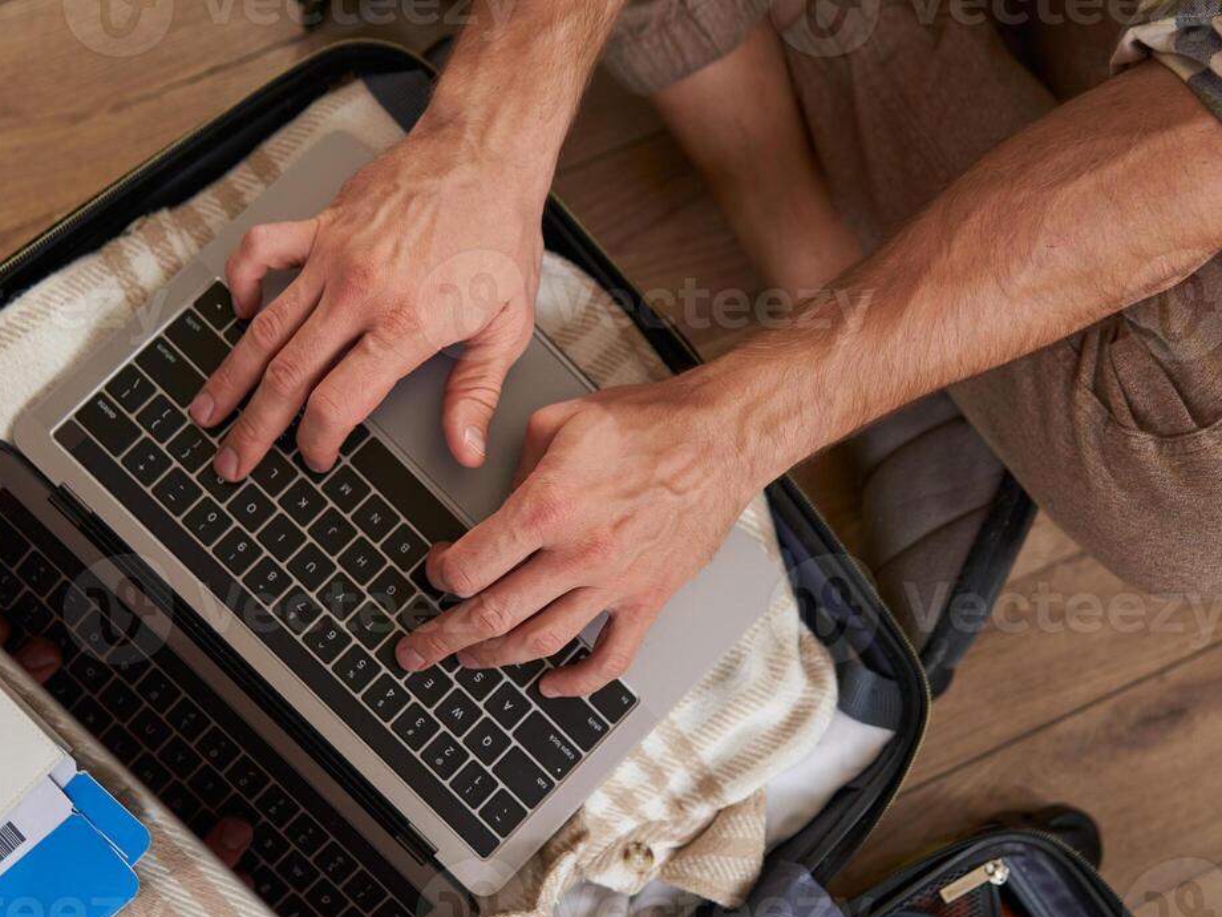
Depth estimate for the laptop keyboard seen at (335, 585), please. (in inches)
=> 30.2
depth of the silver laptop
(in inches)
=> 30.2
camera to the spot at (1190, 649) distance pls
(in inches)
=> 41.5
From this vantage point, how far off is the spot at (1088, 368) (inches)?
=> 32.0
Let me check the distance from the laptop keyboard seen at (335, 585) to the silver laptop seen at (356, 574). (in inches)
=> 0.4
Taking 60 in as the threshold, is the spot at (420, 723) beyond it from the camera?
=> no
